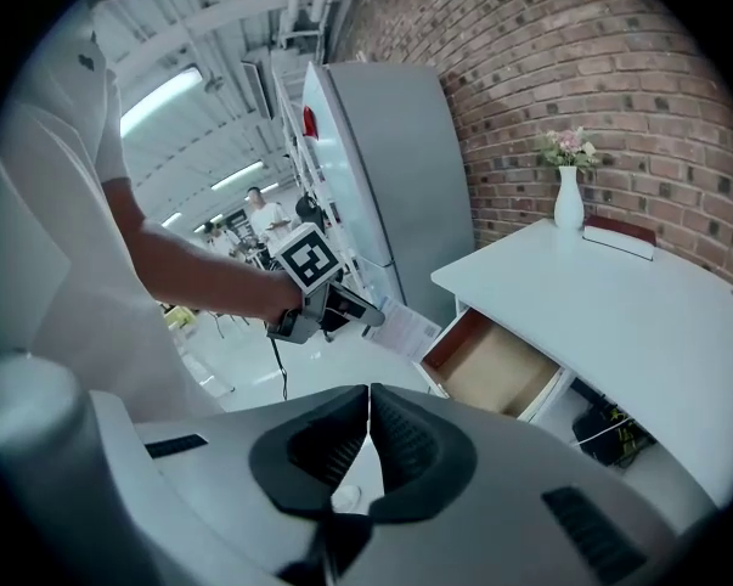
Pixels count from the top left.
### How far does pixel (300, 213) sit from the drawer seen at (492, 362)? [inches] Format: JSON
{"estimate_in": 71.7}

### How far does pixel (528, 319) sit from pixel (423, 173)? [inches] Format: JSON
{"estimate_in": 29.3}

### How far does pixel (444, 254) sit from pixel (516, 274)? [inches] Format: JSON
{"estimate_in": 22.9}

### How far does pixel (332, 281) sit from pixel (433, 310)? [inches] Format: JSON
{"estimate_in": 35.9}

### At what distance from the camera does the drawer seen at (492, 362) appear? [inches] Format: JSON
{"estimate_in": 17.7}

